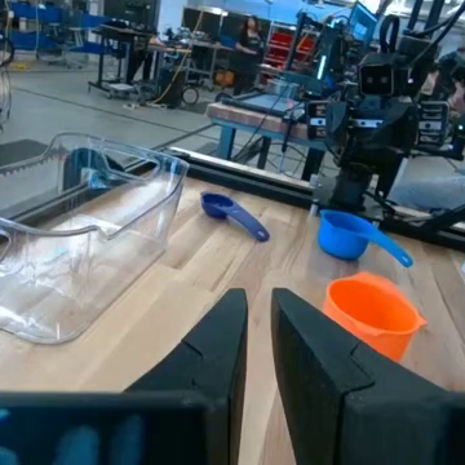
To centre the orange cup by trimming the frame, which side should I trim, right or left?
left
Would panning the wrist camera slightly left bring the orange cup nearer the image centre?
no
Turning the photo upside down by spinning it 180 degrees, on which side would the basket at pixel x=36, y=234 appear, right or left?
right
